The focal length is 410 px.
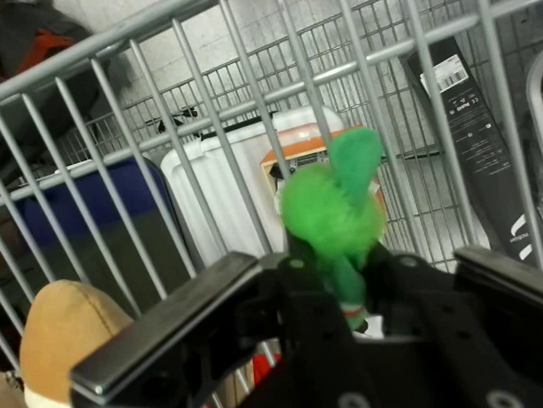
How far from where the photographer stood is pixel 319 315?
0.098 meters

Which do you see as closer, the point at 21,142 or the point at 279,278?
the point at 279,278

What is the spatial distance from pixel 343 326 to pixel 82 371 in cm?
5.6

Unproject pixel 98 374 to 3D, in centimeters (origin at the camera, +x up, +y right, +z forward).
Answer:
(-3.4, -3.5, 8.2)

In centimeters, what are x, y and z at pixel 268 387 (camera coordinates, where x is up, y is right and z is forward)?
(-3.8, -0.1, 8.6)

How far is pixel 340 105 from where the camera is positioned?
34.06 inches

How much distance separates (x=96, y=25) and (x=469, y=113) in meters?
0.820

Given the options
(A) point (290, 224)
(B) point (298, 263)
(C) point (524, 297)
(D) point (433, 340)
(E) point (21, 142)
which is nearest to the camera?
(D) point (433, 340)

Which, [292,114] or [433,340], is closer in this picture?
[433,340]

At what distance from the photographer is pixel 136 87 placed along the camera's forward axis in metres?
0.980

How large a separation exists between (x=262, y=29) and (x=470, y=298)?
867mm

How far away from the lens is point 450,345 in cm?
8.7

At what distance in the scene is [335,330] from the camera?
92 mm

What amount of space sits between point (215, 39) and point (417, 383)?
0.924 m

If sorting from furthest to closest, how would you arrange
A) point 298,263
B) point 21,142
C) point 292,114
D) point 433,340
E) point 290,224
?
point 21,142 > point 292,114 > point 290,224 > point 298,263 > point 433,340

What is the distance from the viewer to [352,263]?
0.435 feet

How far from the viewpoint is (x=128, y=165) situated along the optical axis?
26.03 inches

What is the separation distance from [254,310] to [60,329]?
5.17 inches

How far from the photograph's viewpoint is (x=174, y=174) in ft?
2.191

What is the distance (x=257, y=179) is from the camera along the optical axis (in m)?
0.637

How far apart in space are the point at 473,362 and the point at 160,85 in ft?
3.240

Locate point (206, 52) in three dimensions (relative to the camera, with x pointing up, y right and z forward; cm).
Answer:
(33.7, -14.5, 92.1)

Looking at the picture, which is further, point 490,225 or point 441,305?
point 490,225
